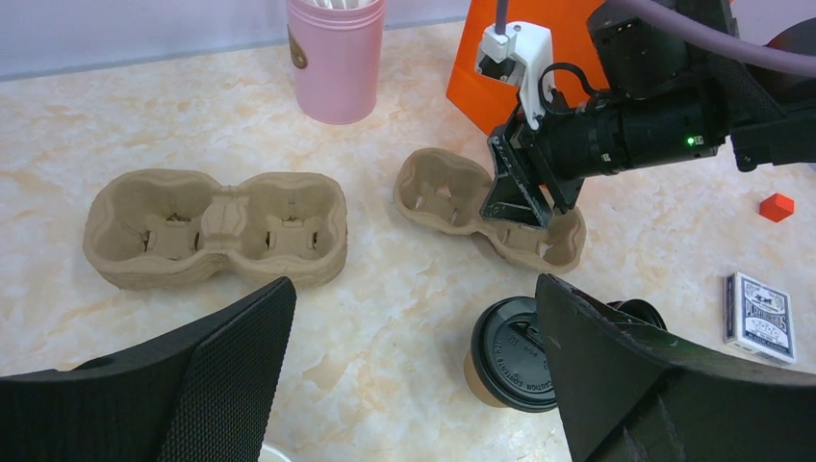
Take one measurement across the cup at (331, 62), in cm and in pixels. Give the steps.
Real size ≈ 10.0 cm
Opposite edges: (292, 62), (378, 62)
Size in the image = 378 − 292 = 86 px
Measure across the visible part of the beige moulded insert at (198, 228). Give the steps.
Real size ≈ 21.1 cm
Opposite edges: (84, 230), (345, 226)
Size in the image = √((345 − 84)² + (230 − 226)²) = 261 px
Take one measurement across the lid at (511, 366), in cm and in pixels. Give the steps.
Real size ≈ 8.1 cm
Opposite edges: (498, 303), (521, 410)
Size in the image = √((521 − 498)² + (410 − 303)²) = 109 px
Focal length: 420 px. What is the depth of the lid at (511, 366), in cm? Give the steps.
Depth = focal length × real size ÷ size in the image = 420 × 8.1 ÷ 109 = 31.2 cm
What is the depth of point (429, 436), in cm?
36.9
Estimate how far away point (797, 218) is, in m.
0.578
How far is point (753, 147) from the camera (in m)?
0.240
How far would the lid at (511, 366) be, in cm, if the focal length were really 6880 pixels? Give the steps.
Depth = focal length × real size ÷ size in the image = 6880 × 8.1 ÷ 109 = 511.3 cm
